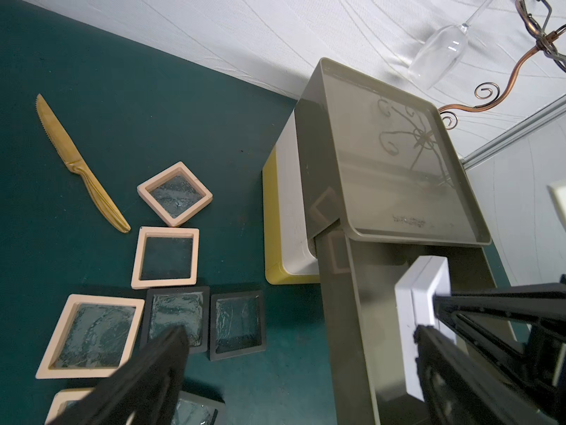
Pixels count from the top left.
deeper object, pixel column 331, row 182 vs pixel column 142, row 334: Pixel column 142, row 334
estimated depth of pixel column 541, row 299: 14 cm
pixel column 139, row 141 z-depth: 37 cm
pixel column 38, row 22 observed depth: 39 cm
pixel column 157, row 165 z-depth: 37 cm
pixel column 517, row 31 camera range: 41 cm
